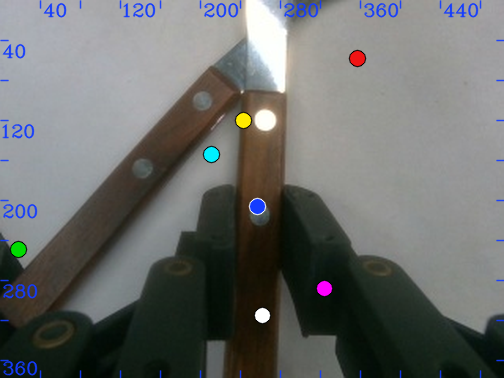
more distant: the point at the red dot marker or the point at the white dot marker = The point at the red dot marker
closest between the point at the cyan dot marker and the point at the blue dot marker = The point at the blue dot marker
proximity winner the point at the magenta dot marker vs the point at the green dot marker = The point at the magenta dot marker
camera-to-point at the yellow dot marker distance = 4 inches
